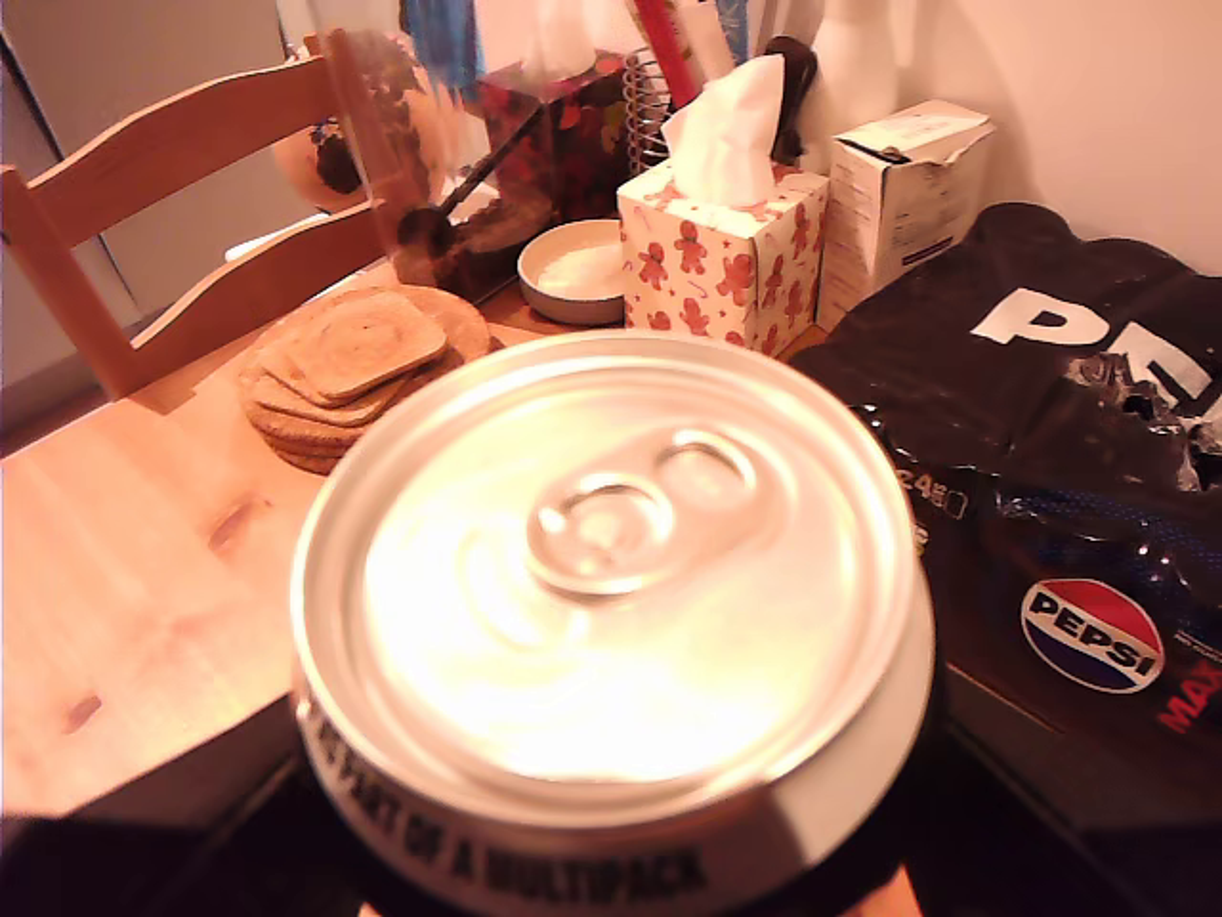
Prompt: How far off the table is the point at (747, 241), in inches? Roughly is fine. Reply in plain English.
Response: The point at (747, 241) is 5 inches above the table.

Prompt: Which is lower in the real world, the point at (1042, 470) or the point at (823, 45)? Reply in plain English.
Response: The one that's lower is the point at (1042, 470).

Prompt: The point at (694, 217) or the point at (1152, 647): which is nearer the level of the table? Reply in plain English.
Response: Of the point at (694, 217) and the point at (1152, 647), the point at (1152, 647) is lower.

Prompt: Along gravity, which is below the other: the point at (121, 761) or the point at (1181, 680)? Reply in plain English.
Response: The one that's lower is the point at (121, 761).

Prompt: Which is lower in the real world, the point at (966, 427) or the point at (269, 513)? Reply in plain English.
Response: The one that's lower is the point at (269, 513).

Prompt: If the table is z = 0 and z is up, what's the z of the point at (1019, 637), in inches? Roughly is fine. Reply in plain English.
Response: Measured up from the table, the point at (1019, 637) is at 2 inches.

